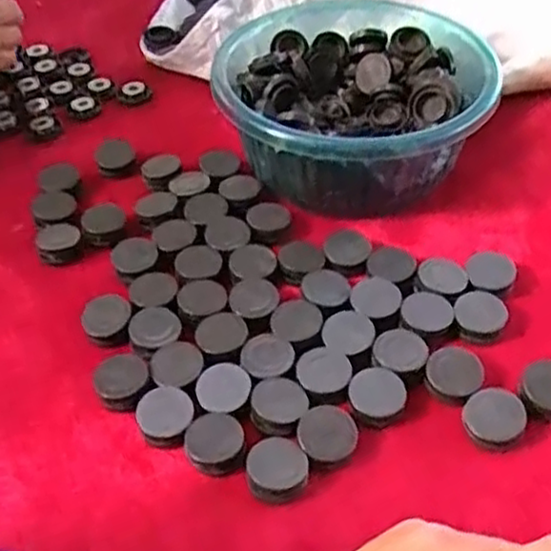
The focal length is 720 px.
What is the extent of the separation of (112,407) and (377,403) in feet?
0.504

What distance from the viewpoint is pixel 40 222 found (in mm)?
532

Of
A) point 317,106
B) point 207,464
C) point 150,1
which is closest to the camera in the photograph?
point 207,464

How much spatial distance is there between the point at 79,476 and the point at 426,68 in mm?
392

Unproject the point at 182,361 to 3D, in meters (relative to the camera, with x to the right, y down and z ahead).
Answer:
(-0.056, 0.052, 0.433)

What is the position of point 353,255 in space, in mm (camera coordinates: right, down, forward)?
(54, -14, 498)

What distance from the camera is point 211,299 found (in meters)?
0.466

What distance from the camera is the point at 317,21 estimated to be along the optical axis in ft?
2.066

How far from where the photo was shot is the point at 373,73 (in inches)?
22.57

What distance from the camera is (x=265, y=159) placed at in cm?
52.2

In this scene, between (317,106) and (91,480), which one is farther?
(317,106)

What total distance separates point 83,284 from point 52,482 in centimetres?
14.7

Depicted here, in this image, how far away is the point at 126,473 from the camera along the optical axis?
0.395 m

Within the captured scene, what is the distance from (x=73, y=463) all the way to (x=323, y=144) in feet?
0.843

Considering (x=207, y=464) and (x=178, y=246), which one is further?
(x=178, y=246)

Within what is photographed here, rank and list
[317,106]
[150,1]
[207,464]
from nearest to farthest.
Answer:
[207,464]
[317,106]
[150,1]

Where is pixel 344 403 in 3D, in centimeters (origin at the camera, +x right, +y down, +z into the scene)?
(4.0, 7.4, 41.5)

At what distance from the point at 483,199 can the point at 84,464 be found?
0.345m

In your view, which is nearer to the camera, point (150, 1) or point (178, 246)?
point (178, 246)

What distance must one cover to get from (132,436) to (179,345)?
0.205ft

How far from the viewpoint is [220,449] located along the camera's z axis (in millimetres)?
395

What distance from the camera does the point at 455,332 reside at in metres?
0.453

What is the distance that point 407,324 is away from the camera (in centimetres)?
45.7
